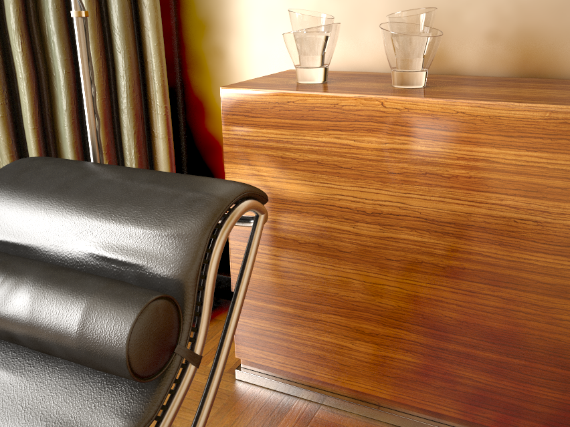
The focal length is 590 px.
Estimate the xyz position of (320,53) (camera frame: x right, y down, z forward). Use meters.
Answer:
(0.09, -0.41, 1.50)

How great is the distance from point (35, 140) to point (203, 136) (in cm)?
57

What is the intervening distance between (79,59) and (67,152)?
1.87ft

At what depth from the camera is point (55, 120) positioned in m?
1.87

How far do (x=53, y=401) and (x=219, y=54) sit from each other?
135cm

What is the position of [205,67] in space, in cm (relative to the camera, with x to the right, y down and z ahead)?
(-28, -51, 204)

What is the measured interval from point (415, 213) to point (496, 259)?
21 cm

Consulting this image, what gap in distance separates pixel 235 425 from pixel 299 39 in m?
1.05

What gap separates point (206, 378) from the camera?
6.10 feet

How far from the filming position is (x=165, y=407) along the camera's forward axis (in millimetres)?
938

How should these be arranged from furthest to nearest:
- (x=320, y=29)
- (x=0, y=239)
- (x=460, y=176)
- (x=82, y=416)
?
(x=320, y=29) > (x=460, y=176) > (x=0, y=239) > (x=82, y=416)

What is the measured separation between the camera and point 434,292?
144 cm

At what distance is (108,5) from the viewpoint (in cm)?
177

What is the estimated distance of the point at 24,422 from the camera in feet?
3.10

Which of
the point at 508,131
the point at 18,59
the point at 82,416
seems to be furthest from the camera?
the point at 18,59

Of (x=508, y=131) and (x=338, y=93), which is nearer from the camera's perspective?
(x=508, y=131)

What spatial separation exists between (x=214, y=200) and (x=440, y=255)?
0.64 metres

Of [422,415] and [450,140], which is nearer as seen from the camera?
[450,140]

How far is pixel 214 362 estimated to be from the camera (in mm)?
1055

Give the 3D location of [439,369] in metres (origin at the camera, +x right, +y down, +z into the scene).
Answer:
(0.39, 0.39, 1.50)

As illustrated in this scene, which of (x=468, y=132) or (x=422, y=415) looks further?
(x=422, y=415)

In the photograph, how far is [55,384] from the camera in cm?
98

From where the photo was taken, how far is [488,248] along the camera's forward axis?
1.34 meters
